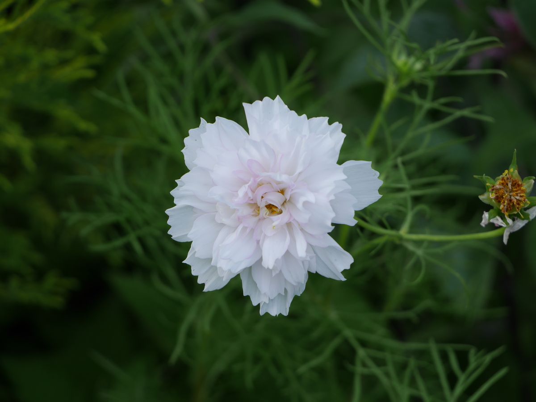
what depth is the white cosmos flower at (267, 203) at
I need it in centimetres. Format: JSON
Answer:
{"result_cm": 24.5}
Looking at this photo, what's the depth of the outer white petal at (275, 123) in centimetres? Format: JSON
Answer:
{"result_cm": 24.3}
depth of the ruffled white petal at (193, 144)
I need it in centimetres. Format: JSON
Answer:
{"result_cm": 24.8}
